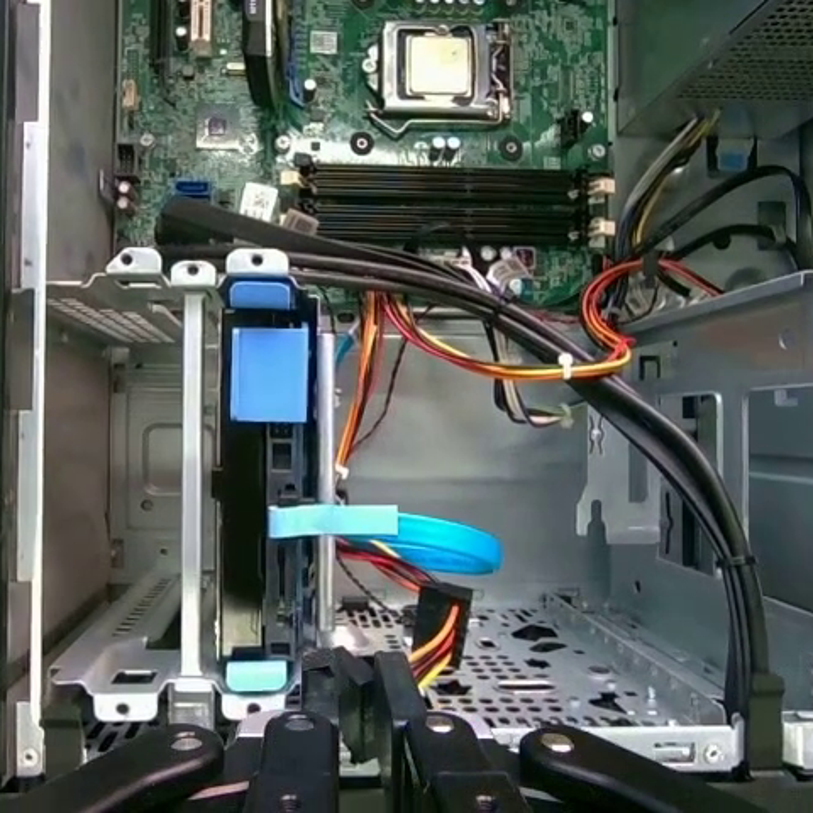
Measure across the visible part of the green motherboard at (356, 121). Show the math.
Actual size: about 24.4 cm
Opposite edges: (117, 121), (607, 121)
Size in the image = 607 - 117 = 490 px
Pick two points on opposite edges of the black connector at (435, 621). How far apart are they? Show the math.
Actual size: about 1.4 cm
Opposite edges: (416, 618), (466, 628)
Size in the image = sqrt((466 - 416)^2 + (628 - 618)^2) = 51 px
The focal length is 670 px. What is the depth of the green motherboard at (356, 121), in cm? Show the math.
Distance from the camera = focal length * actual size / size in the image = 670 * 24.4 / 490 = 33.4 cm
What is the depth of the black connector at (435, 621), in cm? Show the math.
Distance from the camera = focal length * actual size / size in the image = 670 * 1.4 / 51 = 18.4 cm
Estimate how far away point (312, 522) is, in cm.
17.7
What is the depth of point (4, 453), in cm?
16.8
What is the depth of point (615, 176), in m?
0.344
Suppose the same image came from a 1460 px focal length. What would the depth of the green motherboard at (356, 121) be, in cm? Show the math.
Distance from the camera = focal length * actual size / size in the image = 1460 * 24.4 / 490 = 72.7 cm
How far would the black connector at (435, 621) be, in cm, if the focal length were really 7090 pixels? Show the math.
Distance from the camera = focal length * actual size / size in the image = 7090 * 1.4 / 51 = 194.6 cm
